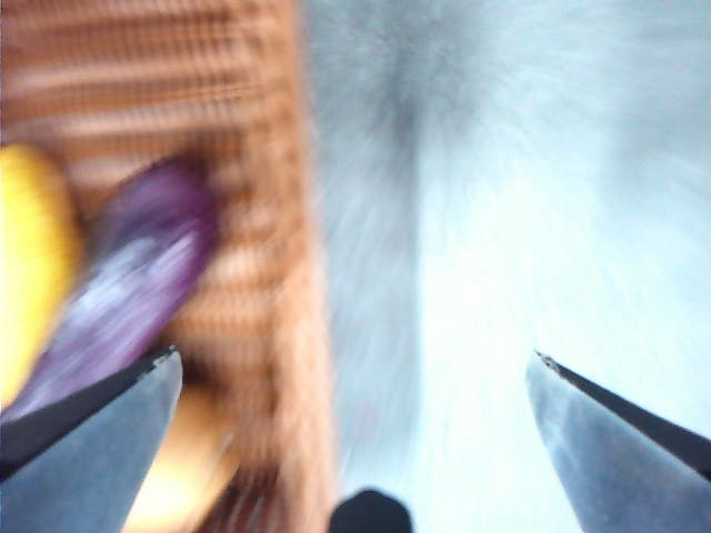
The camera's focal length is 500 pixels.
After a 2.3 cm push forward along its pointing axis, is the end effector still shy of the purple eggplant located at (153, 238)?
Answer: Yes
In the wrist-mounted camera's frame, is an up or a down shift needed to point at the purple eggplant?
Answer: Up
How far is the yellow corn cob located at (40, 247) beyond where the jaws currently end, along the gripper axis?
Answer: 6.7 cm
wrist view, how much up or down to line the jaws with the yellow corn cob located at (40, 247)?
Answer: Up: 0.9 cm
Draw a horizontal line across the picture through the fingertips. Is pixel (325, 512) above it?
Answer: No
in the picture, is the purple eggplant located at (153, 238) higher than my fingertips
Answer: Yes
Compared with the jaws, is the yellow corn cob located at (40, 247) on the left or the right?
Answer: Left
